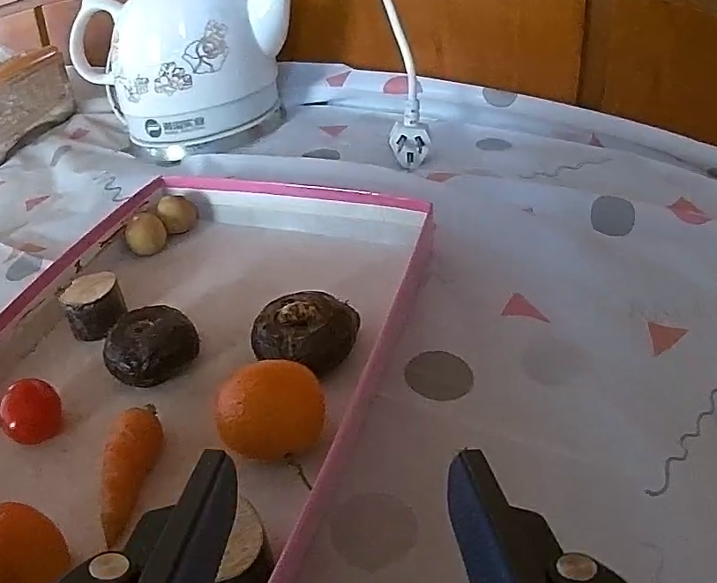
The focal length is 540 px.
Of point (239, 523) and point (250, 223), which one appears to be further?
point (250, 223)

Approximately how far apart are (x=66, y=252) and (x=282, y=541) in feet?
0.67

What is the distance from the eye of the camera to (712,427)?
0.21m

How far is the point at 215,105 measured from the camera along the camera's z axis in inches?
16.58

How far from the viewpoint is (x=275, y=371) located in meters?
0.19

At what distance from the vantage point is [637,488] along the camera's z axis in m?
0.19

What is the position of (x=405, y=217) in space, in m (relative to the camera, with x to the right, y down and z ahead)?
(0.026, -0.041, 0.298)

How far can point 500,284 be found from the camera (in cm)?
28.6

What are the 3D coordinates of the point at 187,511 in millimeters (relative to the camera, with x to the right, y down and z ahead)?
(-31, 39, 88)

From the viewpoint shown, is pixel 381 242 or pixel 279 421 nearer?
pixel 279 421

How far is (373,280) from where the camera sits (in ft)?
0.93

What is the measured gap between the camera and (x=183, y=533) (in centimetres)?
8.2

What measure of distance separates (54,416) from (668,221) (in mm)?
362

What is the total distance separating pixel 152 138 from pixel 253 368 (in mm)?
327

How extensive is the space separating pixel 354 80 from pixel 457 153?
0.448 feet

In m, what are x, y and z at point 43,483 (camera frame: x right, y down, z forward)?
(-0.130, 0.078, 0.187)

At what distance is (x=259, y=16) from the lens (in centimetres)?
40.8

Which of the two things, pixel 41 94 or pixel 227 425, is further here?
pixel 41 94

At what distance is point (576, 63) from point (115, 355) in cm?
43.4

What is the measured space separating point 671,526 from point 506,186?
0.801 feet

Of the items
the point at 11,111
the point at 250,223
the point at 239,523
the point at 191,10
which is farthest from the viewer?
the point at 11,111

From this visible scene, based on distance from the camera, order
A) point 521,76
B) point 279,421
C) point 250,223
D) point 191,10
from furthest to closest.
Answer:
point 521,76, point 191,10, point 250,223, point 279,421

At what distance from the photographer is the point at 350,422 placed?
0.18 meters
